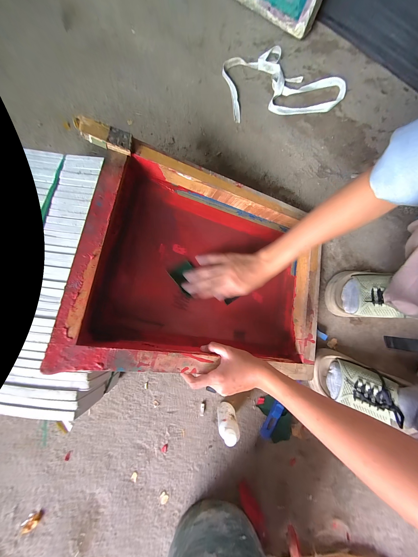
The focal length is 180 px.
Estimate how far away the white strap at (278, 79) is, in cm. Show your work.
Endpoints: (230, 98), (346, 83)
Physical size: about 34.0 cm
Apparent size = sqrt((346 - 230)^2 + (98 - 83)^2) = 117 px
Distance from the camera = focal length * physical size / apparent size = 180 * 34.0 / 117 = 52.3 cm
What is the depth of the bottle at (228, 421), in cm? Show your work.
Endpoints: (222, 401), (232, 447)
Physical size: about 8.7 cm
Apparent size = sqrt((232 - 222)^2 + (447 - 401)^2) = 47 px
Distance from the camera = focal length * physical size / apparent size = 180 * 8.7 / 47 = 33.3 cm
